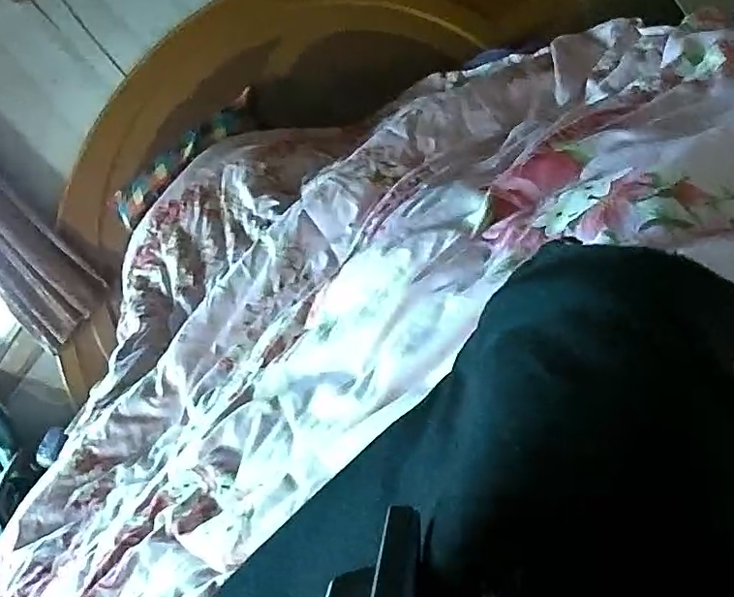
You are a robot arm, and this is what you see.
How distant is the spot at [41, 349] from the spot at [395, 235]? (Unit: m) Just about 2.029 m.
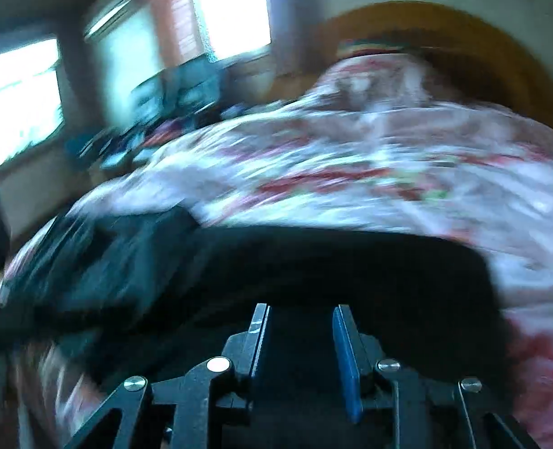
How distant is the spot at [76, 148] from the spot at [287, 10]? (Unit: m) Just about 2.742 m.
